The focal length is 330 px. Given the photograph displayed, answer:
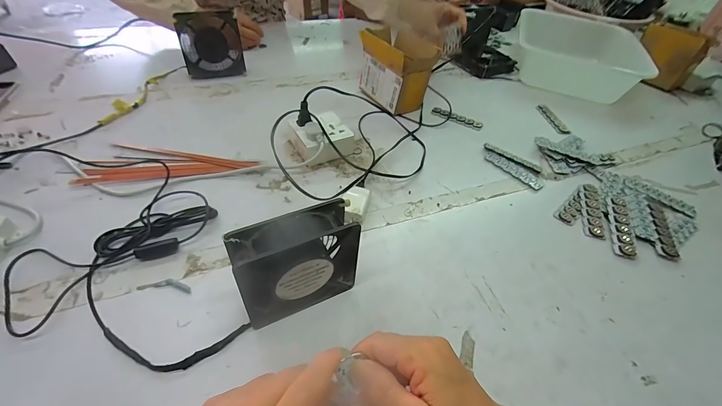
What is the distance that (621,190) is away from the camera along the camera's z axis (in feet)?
1.761

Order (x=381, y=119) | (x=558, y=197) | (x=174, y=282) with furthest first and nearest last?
1. (x=381, y=119)
2. (x=558, y=197)
3. (x=174, y=282)

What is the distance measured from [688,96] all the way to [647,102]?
162mm

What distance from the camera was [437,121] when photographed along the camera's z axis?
666mm

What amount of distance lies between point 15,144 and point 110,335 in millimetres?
421

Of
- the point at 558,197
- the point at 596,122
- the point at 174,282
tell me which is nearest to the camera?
the point at 174,282

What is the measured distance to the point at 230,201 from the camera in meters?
0.475

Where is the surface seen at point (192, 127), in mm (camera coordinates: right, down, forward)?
(-308, -138, 598)

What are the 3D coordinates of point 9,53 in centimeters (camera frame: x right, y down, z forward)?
(-75.1, -31.9, 69.9)

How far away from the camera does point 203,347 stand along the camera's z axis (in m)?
0.324

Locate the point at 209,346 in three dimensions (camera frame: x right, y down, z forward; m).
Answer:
(-0.151, 0.143, 0.326)

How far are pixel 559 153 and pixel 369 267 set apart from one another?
17.09 inches

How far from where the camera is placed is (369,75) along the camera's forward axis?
0.685m

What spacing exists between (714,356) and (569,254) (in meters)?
0.169

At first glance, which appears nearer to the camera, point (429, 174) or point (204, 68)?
point (429, 174)

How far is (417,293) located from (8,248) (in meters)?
0.485

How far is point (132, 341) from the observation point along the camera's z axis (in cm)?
32.6

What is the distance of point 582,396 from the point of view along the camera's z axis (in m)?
0.322

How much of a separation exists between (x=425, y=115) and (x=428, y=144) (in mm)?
94

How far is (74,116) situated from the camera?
581 mm

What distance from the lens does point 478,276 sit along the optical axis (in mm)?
417

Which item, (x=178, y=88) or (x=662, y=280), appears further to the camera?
(x=178, y=88)

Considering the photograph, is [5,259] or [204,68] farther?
[204,68]
